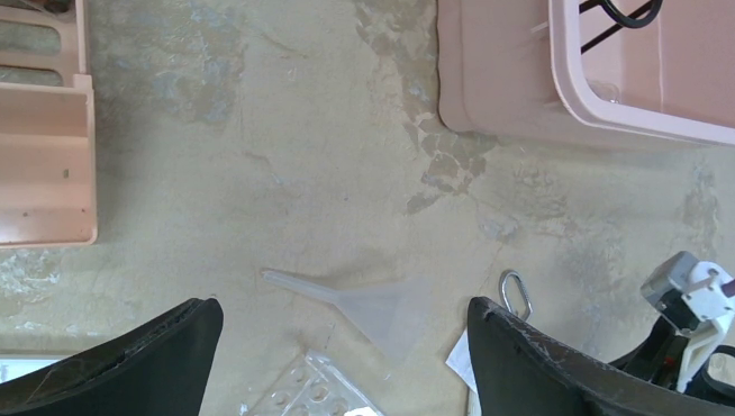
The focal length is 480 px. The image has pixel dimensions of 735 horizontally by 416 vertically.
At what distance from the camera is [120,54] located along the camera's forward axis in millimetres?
283

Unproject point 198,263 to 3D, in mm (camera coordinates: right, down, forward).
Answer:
(-104, 34, 296)

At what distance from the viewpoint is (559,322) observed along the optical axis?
17.75 inches

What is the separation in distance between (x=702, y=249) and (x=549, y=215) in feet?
0.907

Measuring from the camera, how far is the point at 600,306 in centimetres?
48.2

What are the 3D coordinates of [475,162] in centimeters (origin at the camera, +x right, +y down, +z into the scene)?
(9.2, -3.8, 41.2)

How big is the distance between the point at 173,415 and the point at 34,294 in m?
0.195

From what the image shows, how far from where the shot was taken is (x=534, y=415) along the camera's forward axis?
9.0cm

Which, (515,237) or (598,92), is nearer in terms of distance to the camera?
(515,237)

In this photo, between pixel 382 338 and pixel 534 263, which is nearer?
pixel 382 338

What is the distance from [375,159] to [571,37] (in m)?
0.156

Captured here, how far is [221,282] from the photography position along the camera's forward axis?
0.992 feet

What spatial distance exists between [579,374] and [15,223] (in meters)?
0.278

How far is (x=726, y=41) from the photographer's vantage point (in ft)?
1.424

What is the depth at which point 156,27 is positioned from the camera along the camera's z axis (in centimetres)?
29.4

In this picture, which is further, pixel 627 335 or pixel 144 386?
pixel 627 335

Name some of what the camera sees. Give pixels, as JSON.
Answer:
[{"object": "clear funnel", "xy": [377, 307]}]

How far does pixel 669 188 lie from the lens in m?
0.554
